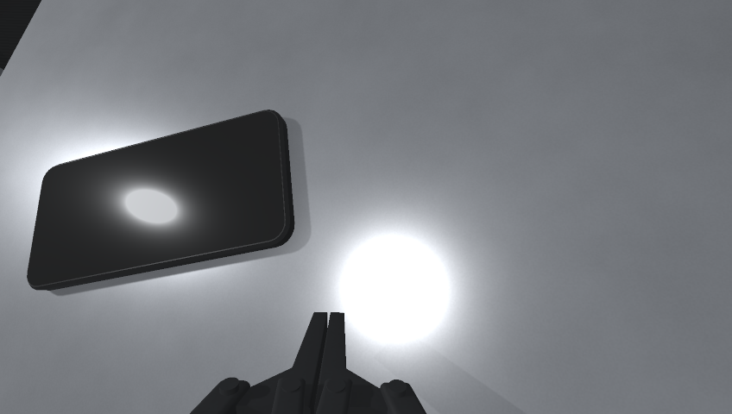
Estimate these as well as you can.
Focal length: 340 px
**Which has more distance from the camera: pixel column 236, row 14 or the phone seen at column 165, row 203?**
pixel column 236, row 14

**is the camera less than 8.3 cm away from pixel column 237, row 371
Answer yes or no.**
No.

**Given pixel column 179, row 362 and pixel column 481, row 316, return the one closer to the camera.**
Should be pixel column 481, row 316.

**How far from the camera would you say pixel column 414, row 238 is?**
14.5 cm, roughly.

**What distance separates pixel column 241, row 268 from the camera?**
Its depth is about 15.9 cm.

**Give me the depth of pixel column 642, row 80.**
Roughly 14.3 cm.

